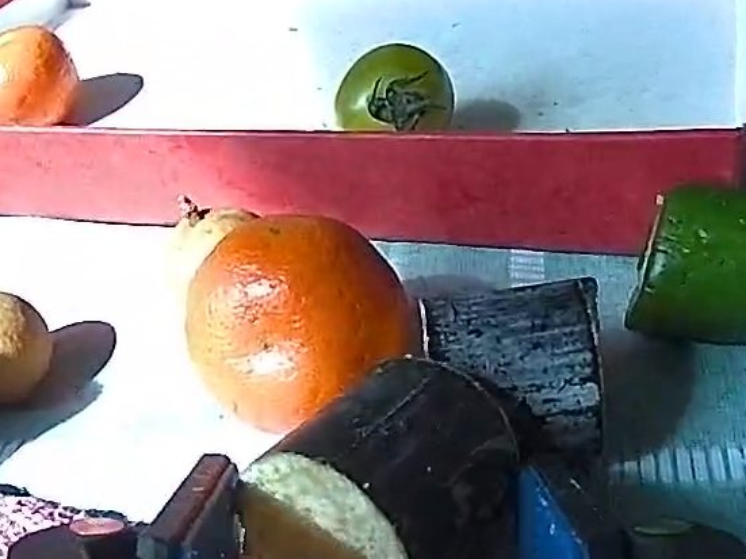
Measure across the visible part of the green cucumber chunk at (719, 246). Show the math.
Real size ≈ 3.3 cm
Edge pixels: (707, 343), (728, 186)
Apparent size = sqrt((728 - 707)^2 + (343 - 186)^2) = 158 px
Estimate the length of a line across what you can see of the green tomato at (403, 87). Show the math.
Real size ≈ 3.1 cm
Edge pixels: (339, 86), (454, 89)
Apparent size = sqrt((454 - 339)^2 + (89 - 86)^2) = 115 px
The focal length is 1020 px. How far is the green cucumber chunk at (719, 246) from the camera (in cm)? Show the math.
Depth = focal length * real size / apparent size = 1020 * 3.3 / 158 = 21.3 cm
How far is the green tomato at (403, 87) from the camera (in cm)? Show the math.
Depth = focal length * real size / apparent size = 1020 * 3.1 / 115 = 27.5 cm
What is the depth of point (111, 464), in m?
0.201
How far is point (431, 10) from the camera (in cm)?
38.0
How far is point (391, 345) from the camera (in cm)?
18.8
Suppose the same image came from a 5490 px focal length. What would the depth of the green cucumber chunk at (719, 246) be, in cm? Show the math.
Depth = focal length * real size / apparent size = 5490 * 3.3 / 158 = 114.7 cm
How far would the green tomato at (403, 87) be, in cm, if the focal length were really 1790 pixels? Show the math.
Depth = focal length * real size / apparent size = 1790 * 3.1 / 115 = 48.3 cm
